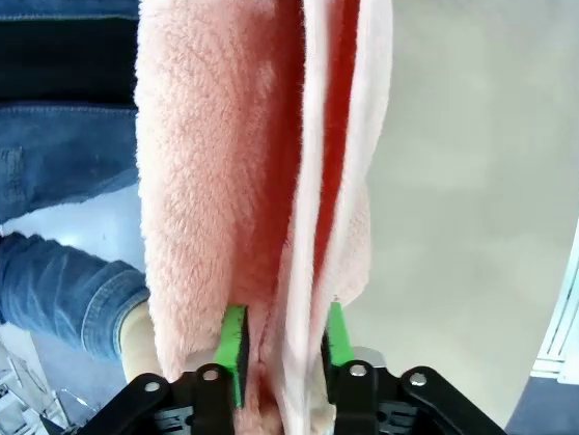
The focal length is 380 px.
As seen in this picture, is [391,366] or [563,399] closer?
[391,366]

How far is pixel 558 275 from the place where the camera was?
46.2cm

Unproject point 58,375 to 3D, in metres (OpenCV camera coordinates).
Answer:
(-2.196, 1.490, 2.882)

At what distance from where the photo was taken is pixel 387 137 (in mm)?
511

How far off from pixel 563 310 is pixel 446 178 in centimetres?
41.8

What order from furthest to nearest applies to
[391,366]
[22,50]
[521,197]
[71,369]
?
[71,369] > [391,366] > [521,197] > [22,50]

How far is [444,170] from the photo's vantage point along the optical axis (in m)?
0.494

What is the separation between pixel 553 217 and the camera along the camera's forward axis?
449 millimetres

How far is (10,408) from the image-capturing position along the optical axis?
133.87 inches

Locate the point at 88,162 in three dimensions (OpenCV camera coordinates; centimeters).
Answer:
(-24.8, -6.9, 41.7)

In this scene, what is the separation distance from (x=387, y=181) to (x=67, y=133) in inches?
16.75

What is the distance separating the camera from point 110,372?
2471 mm

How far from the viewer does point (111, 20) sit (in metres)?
0.378

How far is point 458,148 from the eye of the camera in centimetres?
47.9

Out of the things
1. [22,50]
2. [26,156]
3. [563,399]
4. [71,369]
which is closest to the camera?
[22,50]

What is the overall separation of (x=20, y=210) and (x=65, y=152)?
0.090 metres

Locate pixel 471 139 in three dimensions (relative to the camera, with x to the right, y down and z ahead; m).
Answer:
(0.250, -0.108, 0.469)

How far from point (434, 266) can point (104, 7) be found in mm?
571

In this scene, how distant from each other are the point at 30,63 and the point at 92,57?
0.082 m

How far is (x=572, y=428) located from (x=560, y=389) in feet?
1.161

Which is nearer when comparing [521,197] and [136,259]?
[521,197]

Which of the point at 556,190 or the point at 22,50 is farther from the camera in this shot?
the point at 556,190

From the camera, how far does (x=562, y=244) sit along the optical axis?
451 mm
